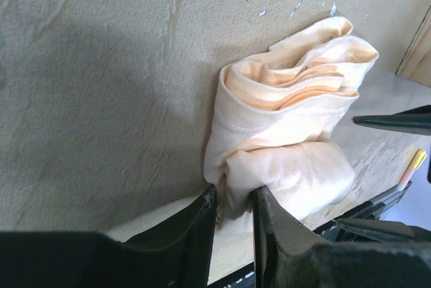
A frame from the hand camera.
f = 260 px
Tell me whether the underwear near (283, 125) is left or right of the end effector.
Answer:
right
Would a 4.1 cm advance of the TCP along its approach vector fall short of the underwear near (283, 125)?
Answer:
nope
